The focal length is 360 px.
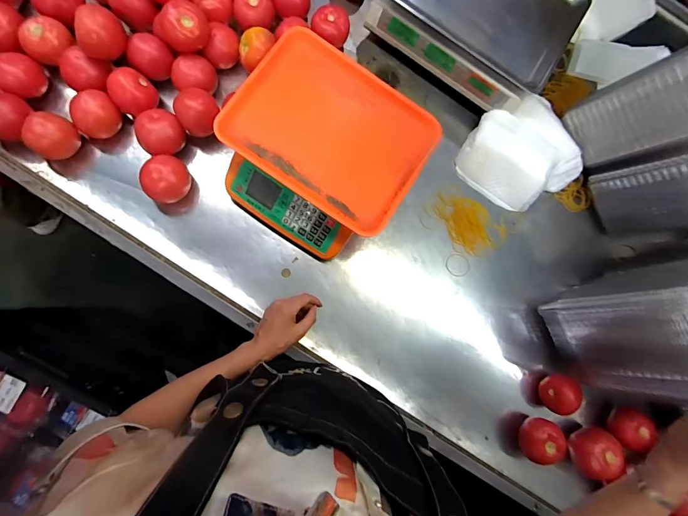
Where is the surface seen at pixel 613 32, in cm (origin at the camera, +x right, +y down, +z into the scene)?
(61.5, -51.5, 81.2)

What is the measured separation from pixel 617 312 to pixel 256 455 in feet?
1.784

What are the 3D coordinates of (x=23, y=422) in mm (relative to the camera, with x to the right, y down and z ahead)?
(-620, 318, 688)

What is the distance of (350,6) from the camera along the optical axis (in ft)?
2.510

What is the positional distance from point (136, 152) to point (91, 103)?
94 mm

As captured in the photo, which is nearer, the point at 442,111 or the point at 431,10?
the point at 431,10

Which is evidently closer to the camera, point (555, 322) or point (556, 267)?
point (555, 322)

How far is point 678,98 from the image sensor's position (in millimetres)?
520

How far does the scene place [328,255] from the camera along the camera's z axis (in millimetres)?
620

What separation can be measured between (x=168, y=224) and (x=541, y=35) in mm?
771

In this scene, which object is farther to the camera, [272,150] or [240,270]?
[240,270]

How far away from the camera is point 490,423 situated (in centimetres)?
65.9

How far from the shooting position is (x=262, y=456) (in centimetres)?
24.9

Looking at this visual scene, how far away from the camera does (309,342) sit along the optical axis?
2.041 ft

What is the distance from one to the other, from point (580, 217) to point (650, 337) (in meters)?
0.326

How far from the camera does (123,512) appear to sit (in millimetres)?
191

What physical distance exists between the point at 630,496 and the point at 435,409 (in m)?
0.294

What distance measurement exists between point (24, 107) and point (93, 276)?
3.632ft

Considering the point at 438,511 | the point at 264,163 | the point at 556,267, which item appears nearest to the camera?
the point at 438,511

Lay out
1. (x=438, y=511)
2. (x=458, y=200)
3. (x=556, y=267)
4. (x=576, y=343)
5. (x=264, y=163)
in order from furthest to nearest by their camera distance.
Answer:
(x=556, y=267) → (x=458, y=200) → (x=576, y=343) → (x=264, y=163) → (x=438, y=511)

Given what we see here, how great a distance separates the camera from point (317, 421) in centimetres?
29.6

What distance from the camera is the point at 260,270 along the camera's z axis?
0.643m

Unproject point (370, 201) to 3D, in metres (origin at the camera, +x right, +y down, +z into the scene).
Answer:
(0.041, -0.090, 0.561)
